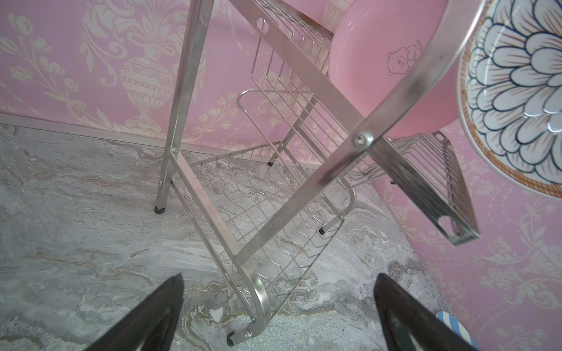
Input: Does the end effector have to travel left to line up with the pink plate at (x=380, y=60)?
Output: no
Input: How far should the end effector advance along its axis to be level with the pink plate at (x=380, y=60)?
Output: 24.8 centimetres
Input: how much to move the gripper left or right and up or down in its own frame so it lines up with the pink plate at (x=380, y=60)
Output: 14.6 centimetres to the right; 9.4 centimetres up
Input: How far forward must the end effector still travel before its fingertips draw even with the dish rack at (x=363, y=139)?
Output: 3.6 centimetres
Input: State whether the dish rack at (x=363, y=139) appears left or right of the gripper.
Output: right
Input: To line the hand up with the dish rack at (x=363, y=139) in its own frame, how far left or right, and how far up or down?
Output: 4.5 centimetres to the right; 5.6 centimetres up
